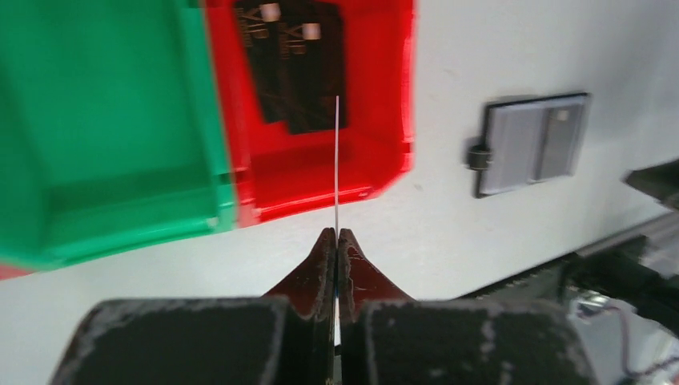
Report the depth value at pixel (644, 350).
777 mm.
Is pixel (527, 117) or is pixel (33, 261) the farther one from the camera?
Pixel (527, 117).
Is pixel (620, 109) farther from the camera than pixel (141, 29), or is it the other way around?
Pixel (620, 109).
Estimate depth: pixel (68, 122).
218 mm.
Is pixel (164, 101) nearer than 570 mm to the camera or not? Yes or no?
Yes.
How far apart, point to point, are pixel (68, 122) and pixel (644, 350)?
1105 mm.
